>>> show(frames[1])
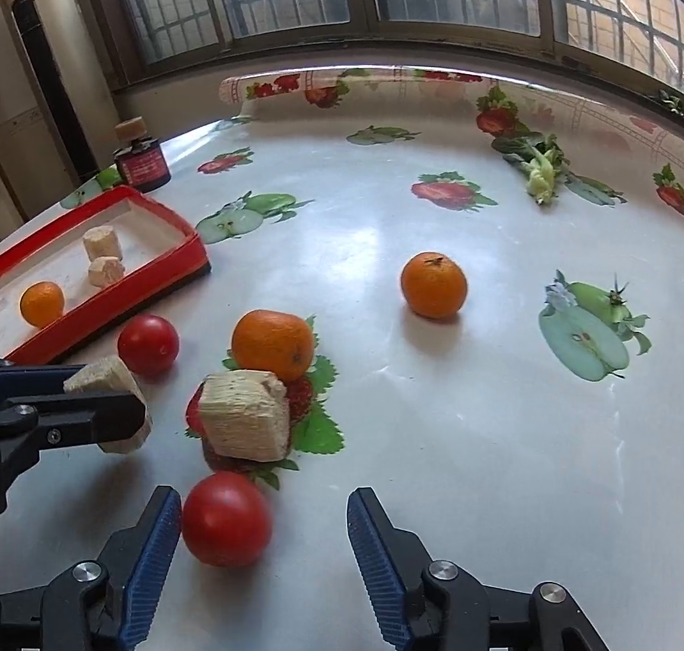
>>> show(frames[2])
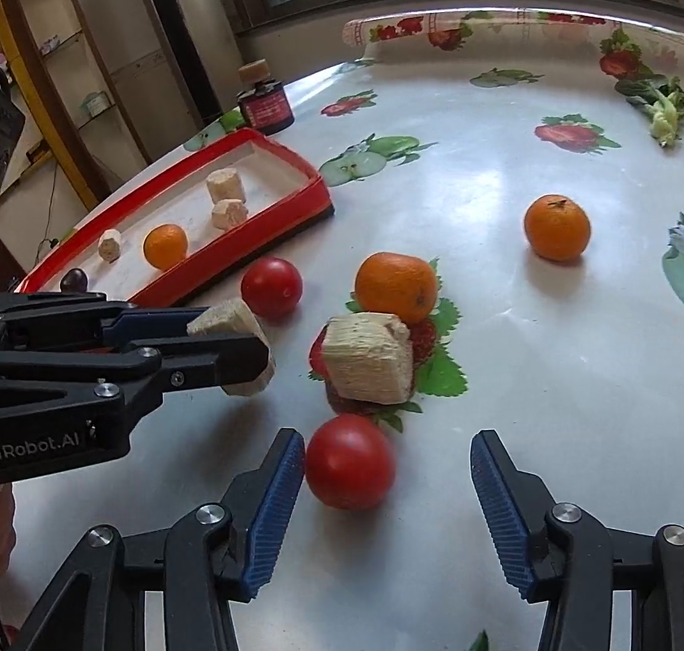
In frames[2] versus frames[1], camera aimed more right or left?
left
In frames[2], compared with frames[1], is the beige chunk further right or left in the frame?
right
